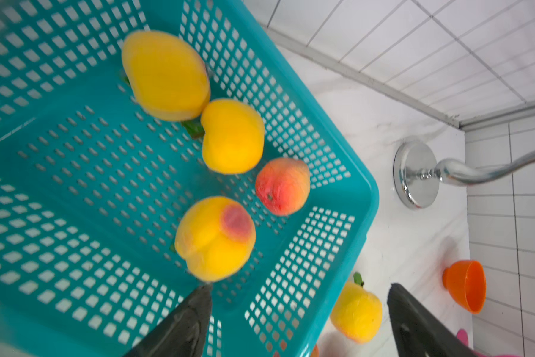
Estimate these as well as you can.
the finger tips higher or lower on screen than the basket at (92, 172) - Lower
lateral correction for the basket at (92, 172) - Left
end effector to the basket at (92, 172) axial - 4.8 in
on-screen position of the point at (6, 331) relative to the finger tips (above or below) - Below
